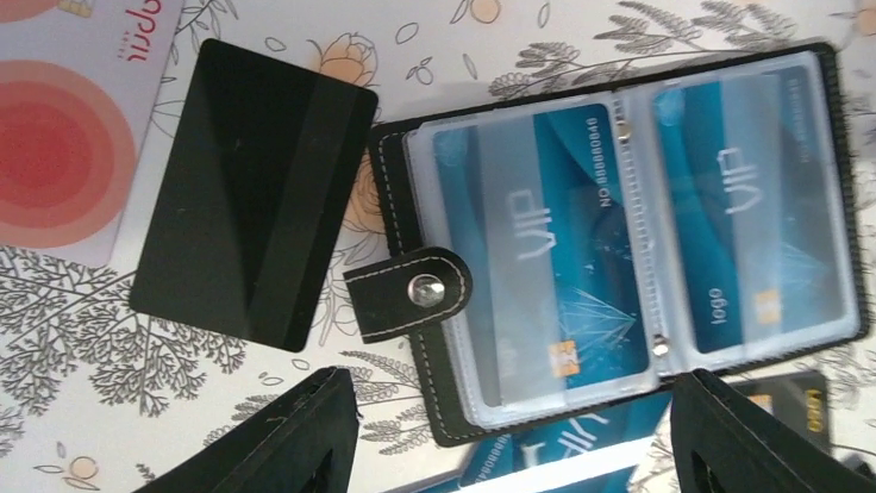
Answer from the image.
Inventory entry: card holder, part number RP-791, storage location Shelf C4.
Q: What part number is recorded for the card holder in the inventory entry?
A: The recorded part number is RP-791.
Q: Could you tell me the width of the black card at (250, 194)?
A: Best guess: 0.054 meters.
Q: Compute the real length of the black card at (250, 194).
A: around 0.085 meters
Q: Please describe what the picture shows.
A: The picture shows a dark card holder with clear sleeves containing blue cards, surrounded by several other cards on a white surface with a floral pattern, with the black fingers of a gripper at the lower edge.
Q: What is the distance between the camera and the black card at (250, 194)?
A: The black card at (250, 194) sits about 0.156 meters away.
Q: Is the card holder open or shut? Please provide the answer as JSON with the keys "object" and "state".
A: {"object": "card holder", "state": "open"}
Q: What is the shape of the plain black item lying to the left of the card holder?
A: It is rectangular.
